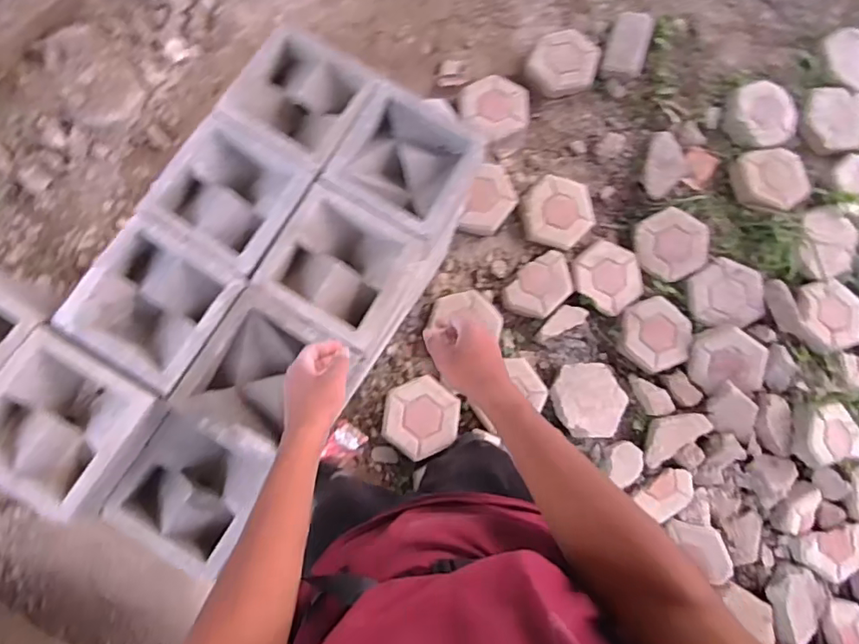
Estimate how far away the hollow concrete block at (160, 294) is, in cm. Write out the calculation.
Edges: (186, 241), (105, 359)
True size ≈ 21.6 cm
Size in pixels = sqrt((186 - 105)^2 + (359 - 241)^2) = 143 px
Focal length ≈ 530 px
Depth = focal length * true size / size in pixels = 530 * 21.6 / 143 = 80.1 cm
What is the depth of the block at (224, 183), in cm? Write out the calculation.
Edges: (256, 130), (186, 236)
True size ≈ 20.5 cm
Size in pixels = sqrt((256 - 186)^2 + (236 - 130)^2) = 127 px
Depth = focal length * true size / size in pixels = 530 * 20.5 / 127 = 85.6 cm
